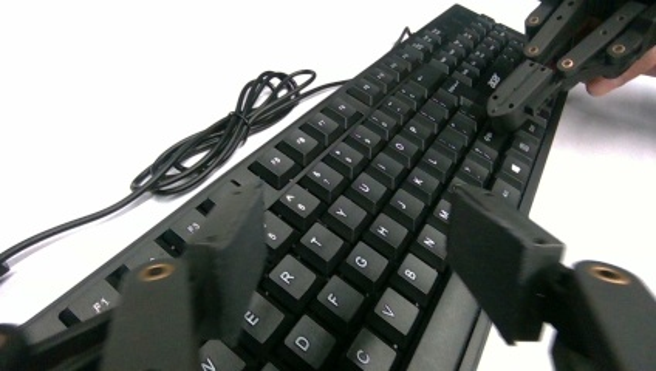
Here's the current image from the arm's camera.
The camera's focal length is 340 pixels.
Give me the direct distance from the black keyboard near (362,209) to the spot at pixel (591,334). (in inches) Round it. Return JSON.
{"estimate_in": 4}
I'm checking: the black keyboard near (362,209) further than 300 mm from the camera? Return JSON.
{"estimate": false}
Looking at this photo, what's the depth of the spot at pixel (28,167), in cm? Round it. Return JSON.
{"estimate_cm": 16}
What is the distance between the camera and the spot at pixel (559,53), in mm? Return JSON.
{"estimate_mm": 208}
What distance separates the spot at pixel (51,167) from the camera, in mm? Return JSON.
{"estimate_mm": 160}
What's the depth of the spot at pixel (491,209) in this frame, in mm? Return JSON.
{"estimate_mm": 80}
